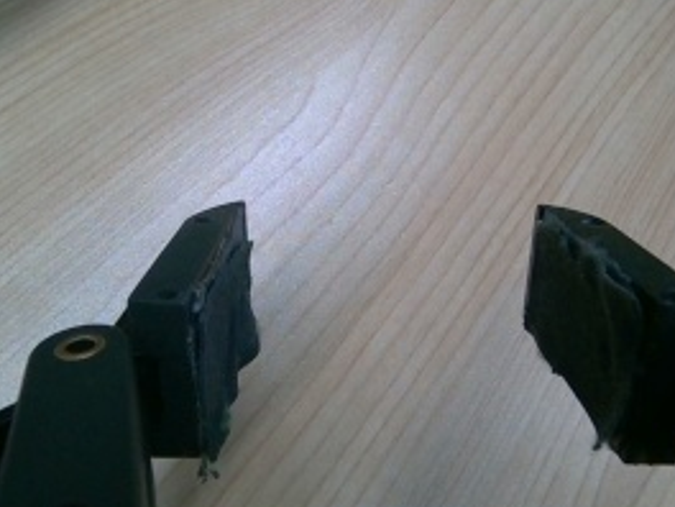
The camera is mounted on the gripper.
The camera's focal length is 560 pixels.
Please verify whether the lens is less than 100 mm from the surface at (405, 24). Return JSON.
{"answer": false}
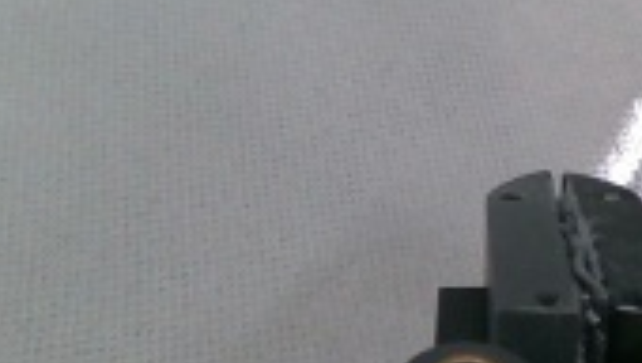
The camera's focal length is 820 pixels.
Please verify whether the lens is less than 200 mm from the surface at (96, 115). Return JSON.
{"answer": true}
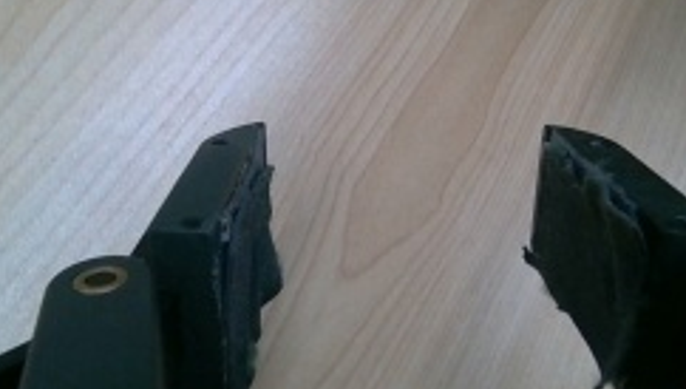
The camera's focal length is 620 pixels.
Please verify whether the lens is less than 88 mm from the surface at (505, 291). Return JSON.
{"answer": false}
